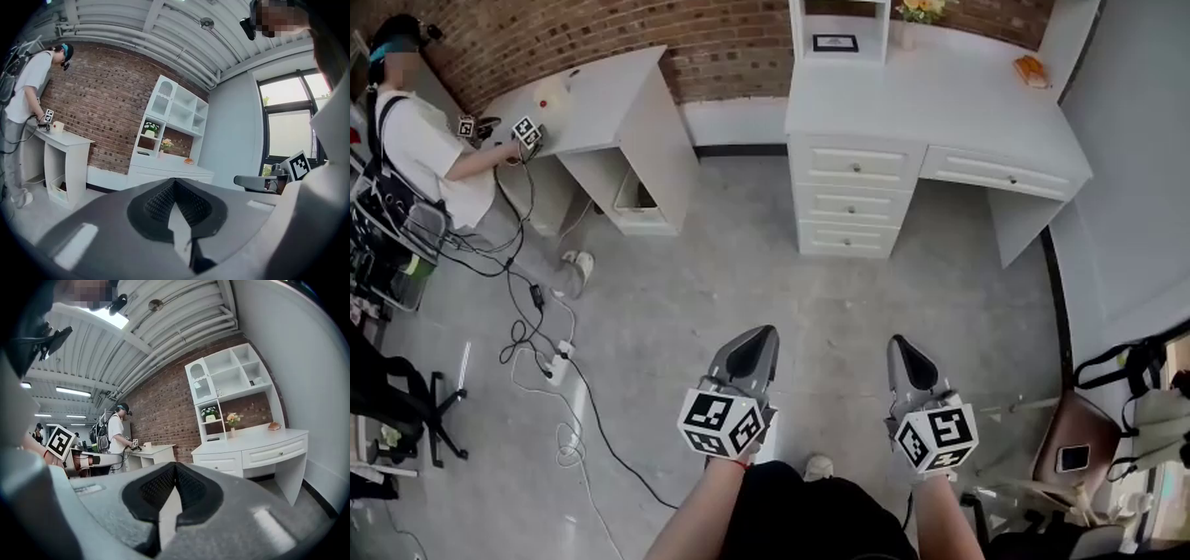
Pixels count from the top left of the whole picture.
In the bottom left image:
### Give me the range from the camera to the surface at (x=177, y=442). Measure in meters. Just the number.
1.525

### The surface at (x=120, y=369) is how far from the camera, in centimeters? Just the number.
193.1

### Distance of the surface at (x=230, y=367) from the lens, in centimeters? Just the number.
100.3

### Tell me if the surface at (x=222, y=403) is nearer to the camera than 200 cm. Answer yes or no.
yes

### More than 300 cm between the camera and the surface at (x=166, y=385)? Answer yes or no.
no

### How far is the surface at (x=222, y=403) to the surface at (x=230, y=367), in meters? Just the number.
0.585

